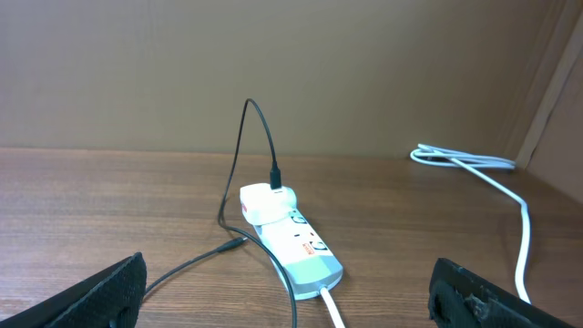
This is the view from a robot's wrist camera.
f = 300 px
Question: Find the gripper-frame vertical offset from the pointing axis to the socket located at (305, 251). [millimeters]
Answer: 159 down

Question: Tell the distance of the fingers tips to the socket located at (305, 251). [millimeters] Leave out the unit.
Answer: 251

